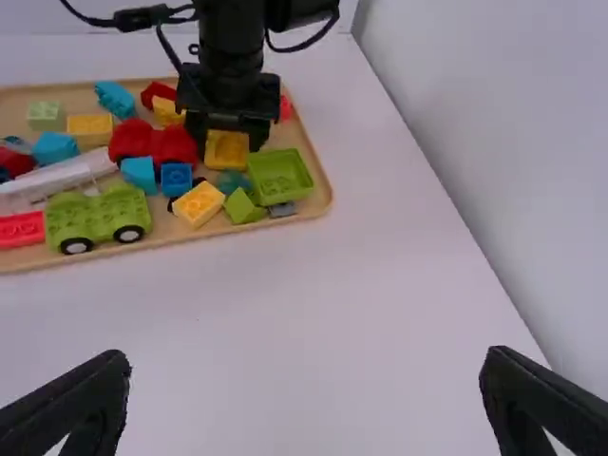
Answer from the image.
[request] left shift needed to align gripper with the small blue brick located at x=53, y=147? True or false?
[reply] true
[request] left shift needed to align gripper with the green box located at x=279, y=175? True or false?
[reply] true
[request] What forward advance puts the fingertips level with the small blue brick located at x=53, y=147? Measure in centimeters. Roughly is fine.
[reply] 33 cm more.
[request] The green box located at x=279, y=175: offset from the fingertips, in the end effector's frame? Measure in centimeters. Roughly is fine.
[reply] It's 3 cm left, 6 cm down and 35 cm forward in the gripper's frame.
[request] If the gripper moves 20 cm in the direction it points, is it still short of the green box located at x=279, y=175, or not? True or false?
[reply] true
